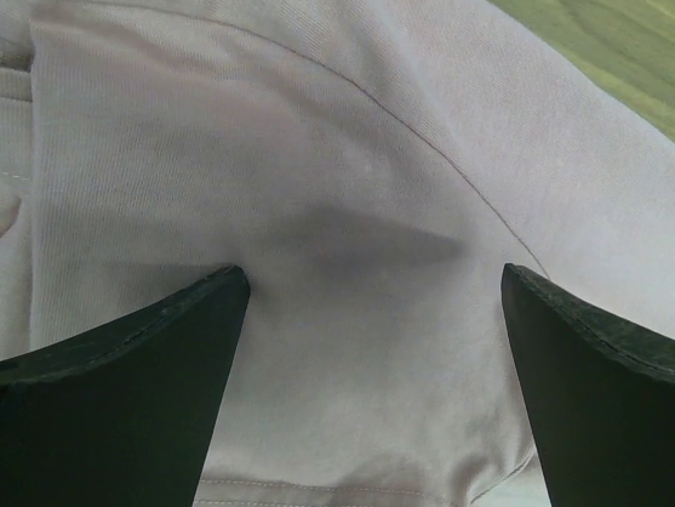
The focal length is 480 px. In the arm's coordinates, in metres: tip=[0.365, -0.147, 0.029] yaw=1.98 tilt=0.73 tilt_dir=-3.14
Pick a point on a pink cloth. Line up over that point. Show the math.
Pink cloth: pixel (365, 167)
Spot straight below the gripper: (362, 263)
Error right in the image ≈ 0.001 m
Error up in the image ≈ 0.032 m
Image right, in the arm's axes = (cos(yaw), sin(yaw)) = (cos(1.98), sin(1.98)) = (-0.398, 0.917)
Image up, in the arm's axes = (-sin(yaw), cos(yaw)) = (-0.917, -0.398)
Move = error right * image right + error up * image up = 0.001 * (-0.398, 0.917) + 0.032 * (-0.917, -0.398) = (-0.030, -0.012) m
Target = tip + move = (0.365, -0.147) + (-0.030, -0.012) = (0.335, -0.159) m
Length of the move = sqrt((-0.030)^2 + (-0.012)^2) = 0.032 m
Lined up already (within 0.02 m)? 0.032 >= 0.02, so no
